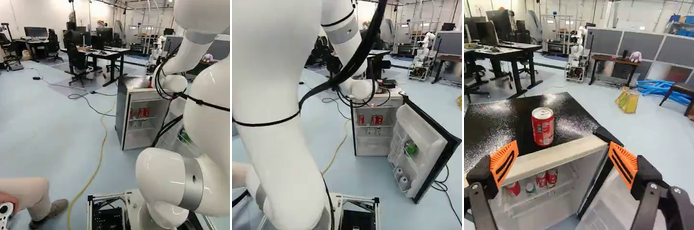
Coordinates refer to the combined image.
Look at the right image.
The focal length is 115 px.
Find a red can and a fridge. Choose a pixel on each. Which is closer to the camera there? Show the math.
Red can: pixel (543, 126), depth ≈ 29.0 cm
Fridge: pixel (497, 117), depth ≈ 43.5 cm
Depths: 29.0 < 43.5
Closer: red can
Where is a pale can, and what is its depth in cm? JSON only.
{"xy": [530, 188], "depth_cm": 59.2}
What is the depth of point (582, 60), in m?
2.865
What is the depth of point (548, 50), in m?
5.695
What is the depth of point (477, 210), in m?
0.084
